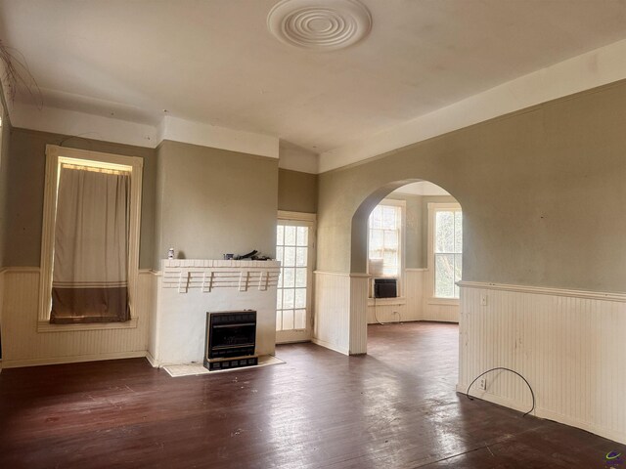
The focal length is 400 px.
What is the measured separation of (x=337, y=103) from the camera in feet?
14.7

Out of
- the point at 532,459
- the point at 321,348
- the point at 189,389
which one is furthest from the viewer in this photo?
the point at 321,348

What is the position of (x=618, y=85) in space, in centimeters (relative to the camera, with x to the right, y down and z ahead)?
(239, -117, 314)

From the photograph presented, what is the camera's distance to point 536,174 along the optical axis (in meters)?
3.66

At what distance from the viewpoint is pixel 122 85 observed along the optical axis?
165 inches

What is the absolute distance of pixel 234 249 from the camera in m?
5.46

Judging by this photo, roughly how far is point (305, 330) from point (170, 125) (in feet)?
12.1

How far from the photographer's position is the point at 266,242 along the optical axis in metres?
5.69

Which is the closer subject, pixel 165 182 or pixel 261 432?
pixel 261 432

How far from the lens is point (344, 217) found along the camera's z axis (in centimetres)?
605

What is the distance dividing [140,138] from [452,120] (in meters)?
3.98

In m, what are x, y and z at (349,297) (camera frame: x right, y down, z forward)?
(0.53, 0.91, 5.81)

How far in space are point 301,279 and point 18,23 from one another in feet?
15.3

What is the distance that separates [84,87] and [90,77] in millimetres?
312

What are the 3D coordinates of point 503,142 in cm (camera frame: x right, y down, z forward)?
(186, -90, 393)

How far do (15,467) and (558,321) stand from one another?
4.14 meters

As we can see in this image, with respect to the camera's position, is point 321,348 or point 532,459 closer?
point 532,459

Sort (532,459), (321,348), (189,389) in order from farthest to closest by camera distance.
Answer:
1. (321,348)
2. (189,389)
3. (532,459)

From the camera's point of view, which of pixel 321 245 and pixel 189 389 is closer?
pixel 189 389

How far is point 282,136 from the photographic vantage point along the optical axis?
5.79 metres

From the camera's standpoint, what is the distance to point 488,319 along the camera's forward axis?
13.0ft

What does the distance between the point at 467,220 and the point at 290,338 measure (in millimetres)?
3439

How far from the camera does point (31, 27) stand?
10.3 feet
